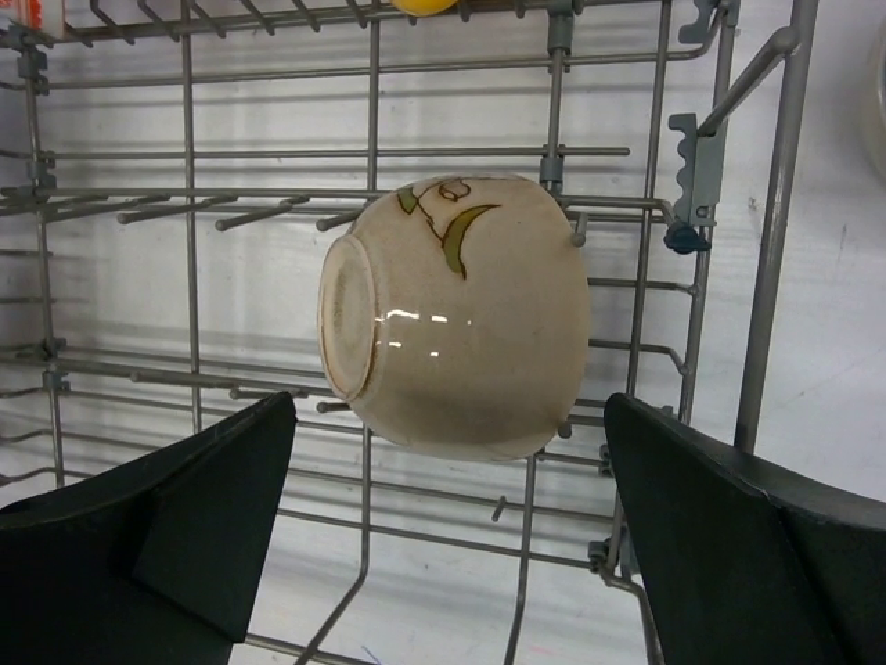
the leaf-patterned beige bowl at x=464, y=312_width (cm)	9.6
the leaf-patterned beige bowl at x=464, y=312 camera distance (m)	0.169
